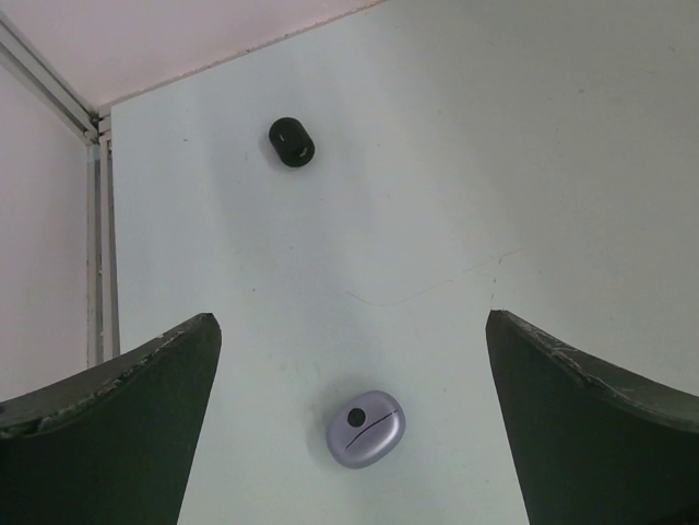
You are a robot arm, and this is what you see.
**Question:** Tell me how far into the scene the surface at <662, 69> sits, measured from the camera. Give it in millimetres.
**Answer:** Roughly 468 millimetres.

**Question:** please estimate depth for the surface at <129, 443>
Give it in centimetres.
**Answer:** Roughly 9.4 centimetres.

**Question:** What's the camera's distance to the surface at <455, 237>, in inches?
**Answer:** Roughly 17.1 inches.

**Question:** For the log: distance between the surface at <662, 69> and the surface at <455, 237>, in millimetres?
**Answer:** Roughly 282 millimetres.

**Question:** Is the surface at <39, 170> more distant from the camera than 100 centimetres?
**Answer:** Nope.

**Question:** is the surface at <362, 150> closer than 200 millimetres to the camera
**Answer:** Nope.

